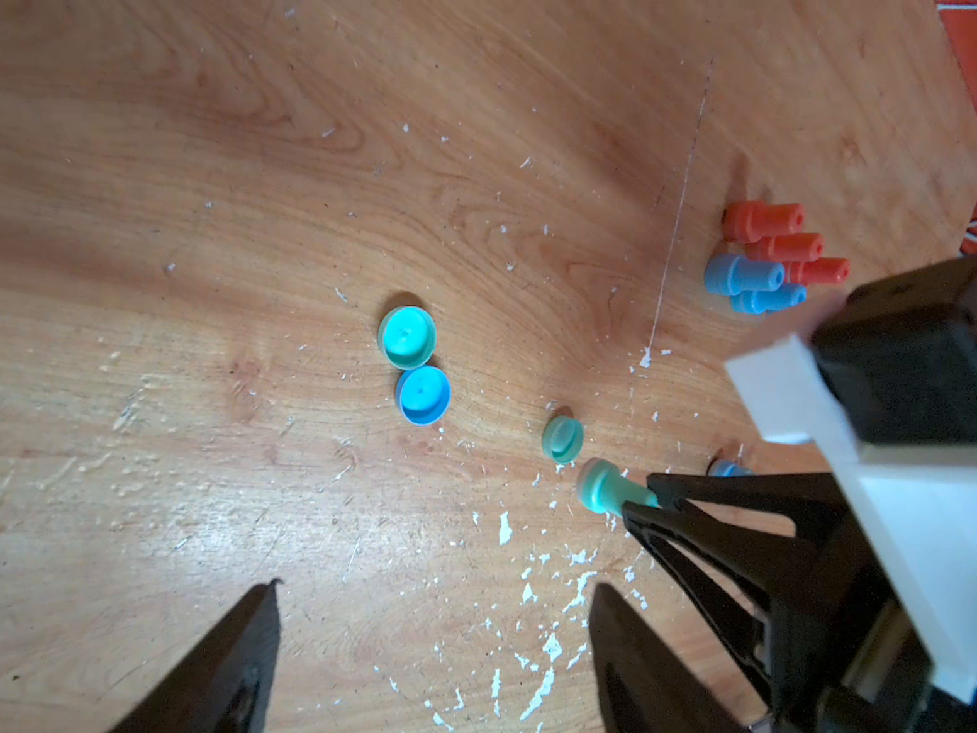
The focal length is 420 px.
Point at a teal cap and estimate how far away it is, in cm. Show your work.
Position in the image: (408, 326)
Opposite edges: (407, 306), (407, 369)
Size in the image = 369 - 306 = 63 px
True size ≈ 2.7 cm
Distance from the camera = focal length * true size / size in the image = 420 * 2.7 / 63 = 18.0 cm
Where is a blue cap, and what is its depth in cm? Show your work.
Position in the image: (425, 391)
Opposite edges: (397, 404), (451, 388)
Size in the image = sqrt((451 - 397)^2 + (404 - 388)^2) = 56 px
True size ≈ 2.7 cm
Distance from the camera = focal length * true size / size in the image = 420 * 2.7 / 56 = 20.2 cm
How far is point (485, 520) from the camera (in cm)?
24.1
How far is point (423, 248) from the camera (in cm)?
19.1
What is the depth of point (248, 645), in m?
0.082
